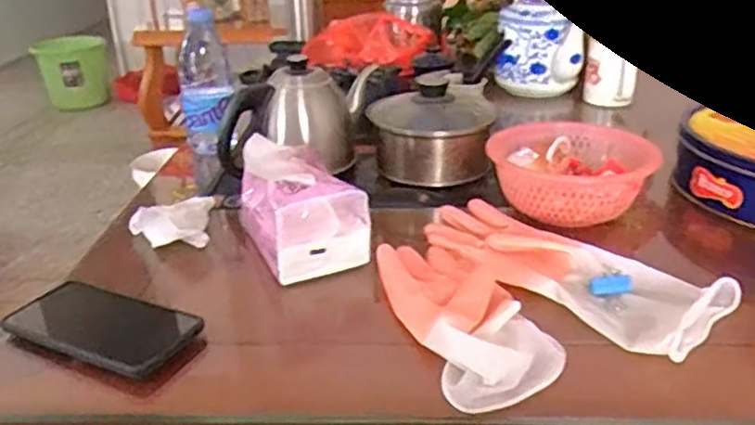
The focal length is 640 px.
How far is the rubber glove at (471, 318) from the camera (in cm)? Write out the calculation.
Endpoints: (385, 243), (488, 412)
Physical size: about 16.6 cm
Apparent size = sqrt((488 - 385)^2 + (412 - 243)^2) = 198 px
Distance from the camera = focal length * physical size / apparent size = 640 * 16.6 / 198 = 53.7 cm
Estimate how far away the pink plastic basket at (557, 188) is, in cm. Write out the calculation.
Endpoints: (487, 157), (663, 157)
Physical size: about 19.5 cm
Apparent size = 663 - 487 = 176 px
Distance from the camera = focal length * physical size / apparent size = 640 * 19.5 / 176 = 70.9 cm
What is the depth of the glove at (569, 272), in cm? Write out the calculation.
Endpoints: (425, 226), (721, 319)
Physical size: about 28.8 cm
Apparent size = sqrt((721 - 425)^2 + (319 - 226)^2) = 310 px
Distance from the camera = focal length * physical size / apparent size = 640 * 28.8 / 310 = 59.5 cm
